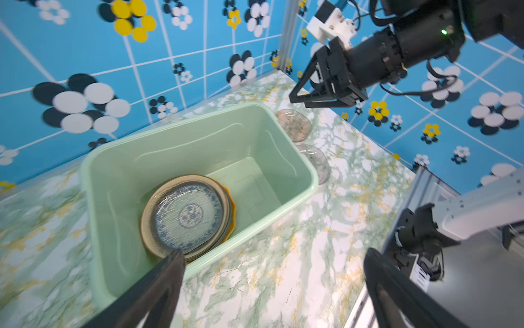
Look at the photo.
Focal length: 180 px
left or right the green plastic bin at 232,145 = left
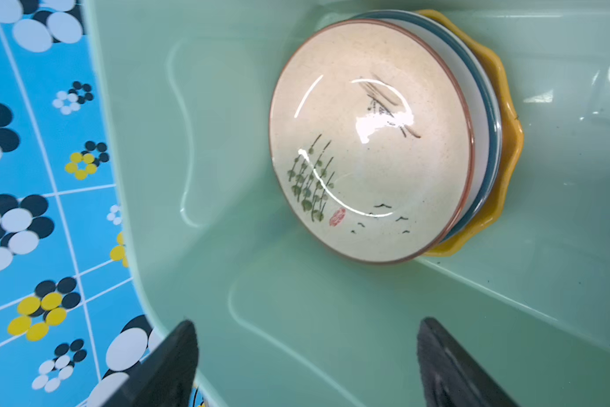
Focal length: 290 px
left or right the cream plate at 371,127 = right
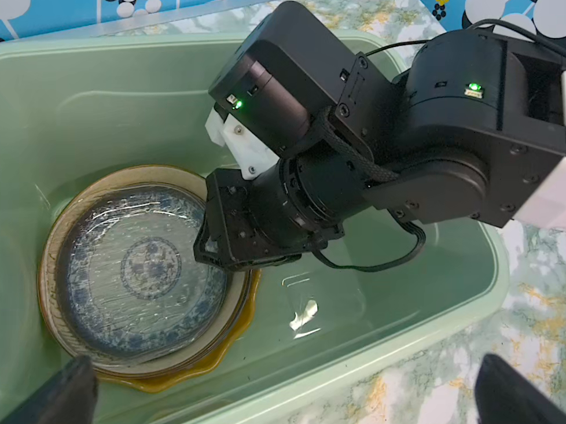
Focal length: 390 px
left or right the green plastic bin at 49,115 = left
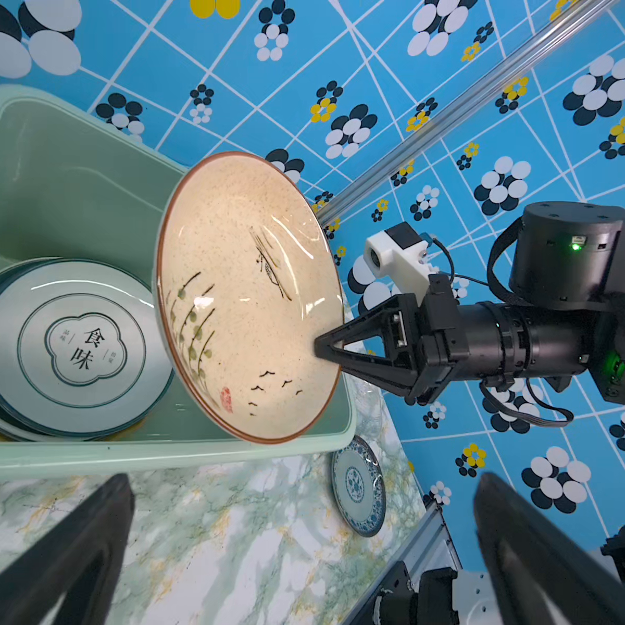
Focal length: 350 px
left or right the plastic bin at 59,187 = left
